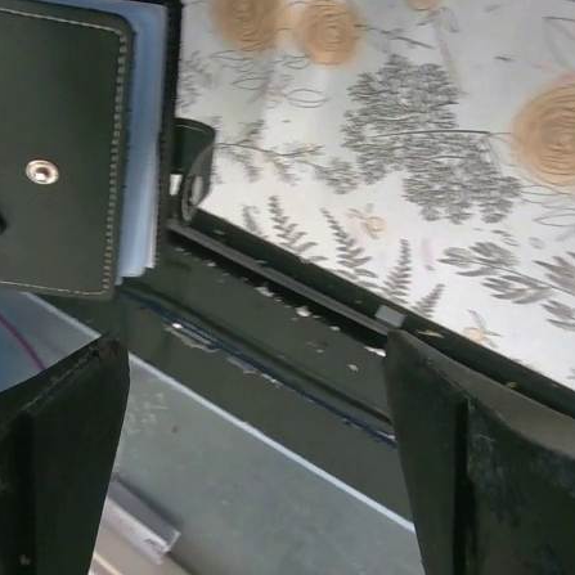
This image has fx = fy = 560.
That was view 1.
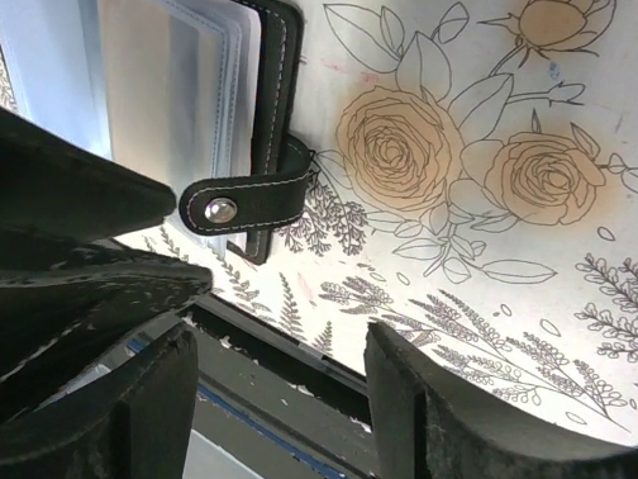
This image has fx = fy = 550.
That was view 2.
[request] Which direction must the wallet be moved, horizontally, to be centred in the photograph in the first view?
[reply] right
